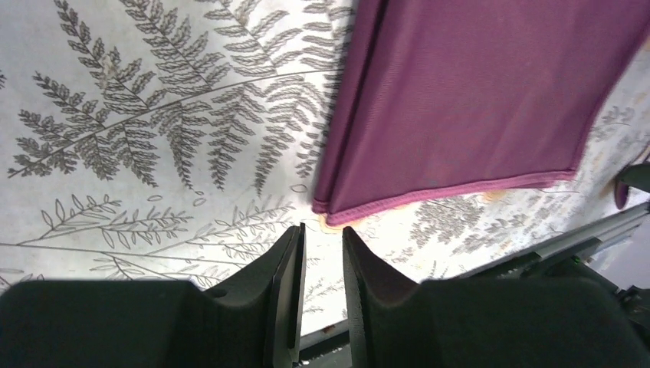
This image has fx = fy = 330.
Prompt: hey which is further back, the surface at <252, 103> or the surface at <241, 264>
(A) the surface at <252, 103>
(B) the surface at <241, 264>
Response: (B) the surface at <241, 264>

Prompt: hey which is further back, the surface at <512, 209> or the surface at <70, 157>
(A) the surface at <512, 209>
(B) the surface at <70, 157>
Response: (A) the surface at <512, 209>

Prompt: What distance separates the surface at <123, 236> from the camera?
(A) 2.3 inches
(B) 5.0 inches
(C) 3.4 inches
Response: (B) 5.0 inches

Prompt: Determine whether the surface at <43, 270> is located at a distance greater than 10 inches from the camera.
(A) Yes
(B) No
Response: (B) No

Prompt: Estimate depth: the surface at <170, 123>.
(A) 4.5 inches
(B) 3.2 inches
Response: (A) 4.5 inches

